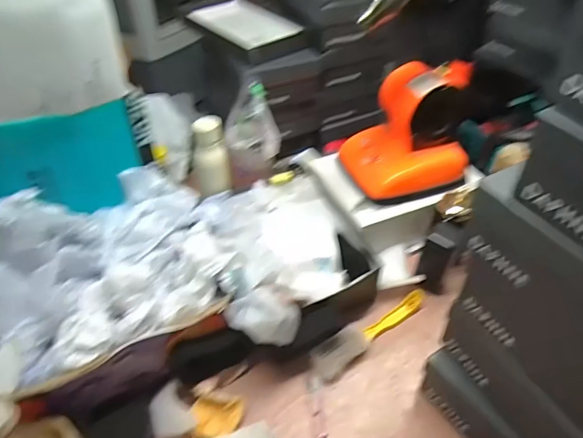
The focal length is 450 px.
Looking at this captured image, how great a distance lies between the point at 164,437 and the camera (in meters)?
0.643

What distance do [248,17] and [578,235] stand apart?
32.94 inches

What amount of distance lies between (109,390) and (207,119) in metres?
0.494

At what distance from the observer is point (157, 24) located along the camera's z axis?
2.125 m

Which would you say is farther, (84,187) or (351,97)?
(351,97)

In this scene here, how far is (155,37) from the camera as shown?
2148 mm

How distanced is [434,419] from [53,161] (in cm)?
69.0

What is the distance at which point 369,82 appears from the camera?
1.023 m

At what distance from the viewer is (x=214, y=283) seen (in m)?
0.682

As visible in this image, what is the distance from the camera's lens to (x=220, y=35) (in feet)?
3.068

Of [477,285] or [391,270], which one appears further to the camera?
[391,270]

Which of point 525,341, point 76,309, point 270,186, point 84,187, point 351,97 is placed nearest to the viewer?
point 525,341

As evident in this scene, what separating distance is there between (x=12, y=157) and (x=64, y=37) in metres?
0.197

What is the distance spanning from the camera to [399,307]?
2.639ft

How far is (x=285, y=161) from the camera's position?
107.8 centimetres

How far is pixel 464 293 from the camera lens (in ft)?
1.911

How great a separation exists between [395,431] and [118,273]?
0.464 m

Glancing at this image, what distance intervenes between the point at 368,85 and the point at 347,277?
461mm

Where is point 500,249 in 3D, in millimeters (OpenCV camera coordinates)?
(224, 32, 485)

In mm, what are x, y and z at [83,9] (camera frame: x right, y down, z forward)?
(-273, -275, 595)

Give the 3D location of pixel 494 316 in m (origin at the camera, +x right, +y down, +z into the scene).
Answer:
(0.241, 0.116, 0.538)

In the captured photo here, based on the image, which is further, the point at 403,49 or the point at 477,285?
the point at 403,49

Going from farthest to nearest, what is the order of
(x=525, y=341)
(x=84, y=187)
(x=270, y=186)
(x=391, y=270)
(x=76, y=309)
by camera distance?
(x=270, y=186) → (x=391, y=270) → (x=84, y=187) → (x=76, y=309) → (x=525, y=341)
